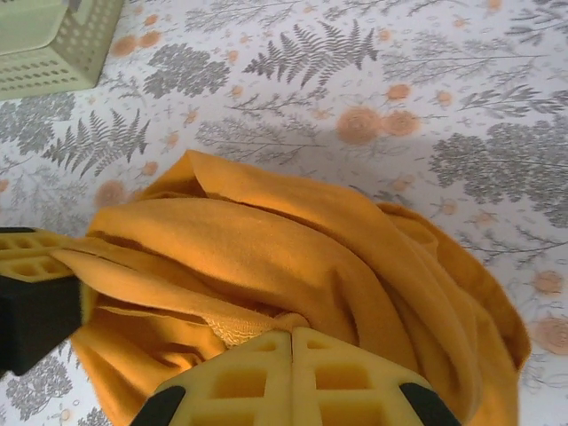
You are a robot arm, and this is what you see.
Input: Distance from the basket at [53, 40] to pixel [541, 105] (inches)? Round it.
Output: 21 in
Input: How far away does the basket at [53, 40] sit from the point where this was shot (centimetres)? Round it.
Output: 40 cm
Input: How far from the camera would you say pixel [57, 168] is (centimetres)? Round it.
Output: 44 cm
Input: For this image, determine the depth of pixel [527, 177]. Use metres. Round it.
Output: 0.30 m
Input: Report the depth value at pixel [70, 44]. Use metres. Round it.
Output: 0.43 m
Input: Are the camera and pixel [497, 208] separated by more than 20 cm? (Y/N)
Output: Y
